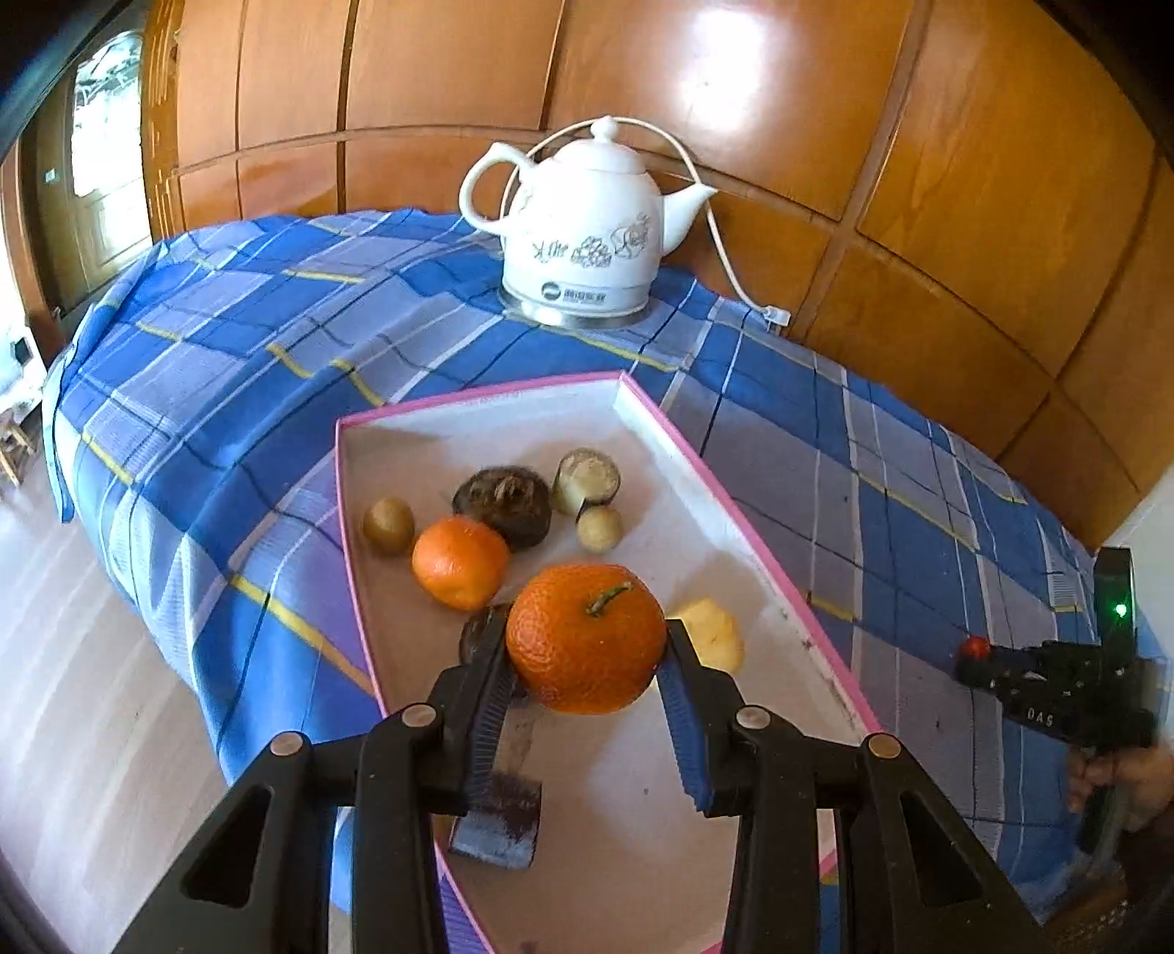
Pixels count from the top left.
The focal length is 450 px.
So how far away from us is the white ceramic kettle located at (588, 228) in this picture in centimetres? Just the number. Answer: 32.1
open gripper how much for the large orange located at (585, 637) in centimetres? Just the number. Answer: 3.8
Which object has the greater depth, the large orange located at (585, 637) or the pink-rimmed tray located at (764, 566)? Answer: pink-rimmed tray
